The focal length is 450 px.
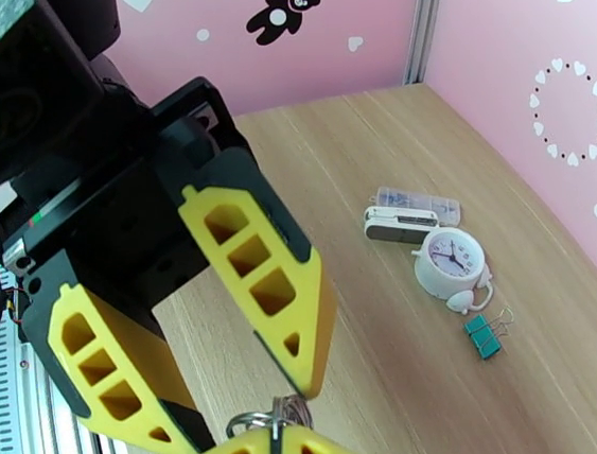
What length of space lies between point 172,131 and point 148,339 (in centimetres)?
6.9

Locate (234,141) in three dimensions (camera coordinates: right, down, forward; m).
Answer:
(-0.022, -0.030, 0.154)

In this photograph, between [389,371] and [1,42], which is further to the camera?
[389,371]

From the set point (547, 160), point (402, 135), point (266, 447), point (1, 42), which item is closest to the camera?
point (1, 42)

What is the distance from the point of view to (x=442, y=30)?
818mm

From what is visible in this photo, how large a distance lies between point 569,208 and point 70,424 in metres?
0.772

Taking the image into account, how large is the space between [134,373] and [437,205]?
0.575m

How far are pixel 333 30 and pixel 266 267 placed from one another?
0.784 metres

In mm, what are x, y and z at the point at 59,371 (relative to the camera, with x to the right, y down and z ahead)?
(-70, 43, 113)

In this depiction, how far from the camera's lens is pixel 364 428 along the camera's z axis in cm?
42.5

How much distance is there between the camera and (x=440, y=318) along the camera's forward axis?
518 millimetres

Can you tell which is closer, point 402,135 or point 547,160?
point 547,160

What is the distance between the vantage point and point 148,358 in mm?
126

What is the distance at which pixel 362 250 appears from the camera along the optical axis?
582mm

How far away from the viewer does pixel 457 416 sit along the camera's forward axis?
0.434 metres

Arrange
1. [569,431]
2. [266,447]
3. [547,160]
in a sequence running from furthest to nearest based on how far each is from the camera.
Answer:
[547,160], [569,431], [266,447]

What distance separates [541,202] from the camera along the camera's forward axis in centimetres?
67.4

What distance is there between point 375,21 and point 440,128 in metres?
0.254

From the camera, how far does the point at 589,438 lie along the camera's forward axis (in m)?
0.402

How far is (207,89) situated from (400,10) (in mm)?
819

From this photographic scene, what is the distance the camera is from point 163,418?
4.22 inches

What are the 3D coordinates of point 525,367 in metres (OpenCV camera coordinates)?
(0.281, 0.171, 0.472)
